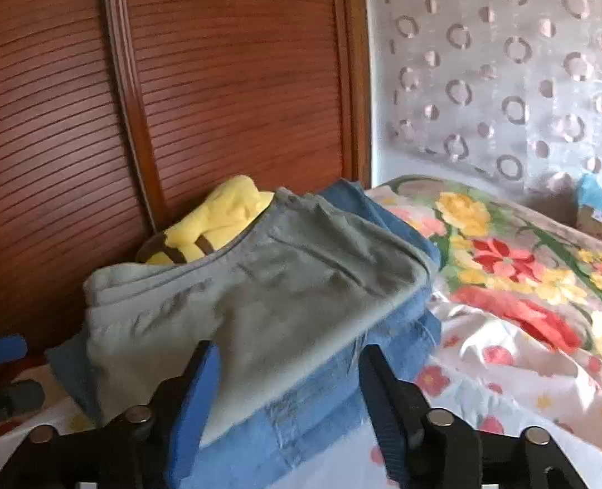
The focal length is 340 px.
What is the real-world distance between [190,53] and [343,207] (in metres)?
0.613

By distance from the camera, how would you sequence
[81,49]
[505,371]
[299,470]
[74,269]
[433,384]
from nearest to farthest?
[299,470] → [433,384] → [505,371] → [81,49] → [74,269]

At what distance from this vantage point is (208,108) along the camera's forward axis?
0.735 m

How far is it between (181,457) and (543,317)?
2.656 ft

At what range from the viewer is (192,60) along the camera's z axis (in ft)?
2.162

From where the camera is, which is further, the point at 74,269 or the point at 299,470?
the point at 74,269

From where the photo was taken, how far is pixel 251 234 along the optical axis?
0.840 ft

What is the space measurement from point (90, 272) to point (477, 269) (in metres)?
0.951

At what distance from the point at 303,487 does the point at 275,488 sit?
0.065 feet

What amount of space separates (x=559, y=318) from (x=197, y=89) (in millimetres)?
984

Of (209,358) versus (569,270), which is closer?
(209,358)

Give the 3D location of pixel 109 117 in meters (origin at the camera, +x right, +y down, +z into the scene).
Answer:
(-0.399, -0.273, 0.606)

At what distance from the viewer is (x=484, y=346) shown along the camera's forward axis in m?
0.511

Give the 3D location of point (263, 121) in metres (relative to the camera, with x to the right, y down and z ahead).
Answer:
(-0.096, -0.325, 0.864)

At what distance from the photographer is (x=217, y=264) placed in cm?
24.0

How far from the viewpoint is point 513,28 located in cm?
118.0

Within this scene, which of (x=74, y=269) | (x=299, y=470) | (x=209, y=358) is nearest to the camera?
(x=209, y=358)

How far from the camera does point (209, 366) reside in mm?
107

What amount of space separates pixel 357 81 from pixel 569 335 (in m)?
0.972

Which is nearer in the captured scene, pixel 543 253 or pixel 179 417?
pixel 179 417

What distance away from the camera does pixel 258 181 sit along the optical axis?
91.8 centimetres

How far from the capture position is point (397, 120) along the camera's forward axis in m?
1.947

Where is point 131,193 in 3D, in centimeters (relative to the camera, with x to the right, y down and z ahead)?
(-38.0, -11.9, 70.4)
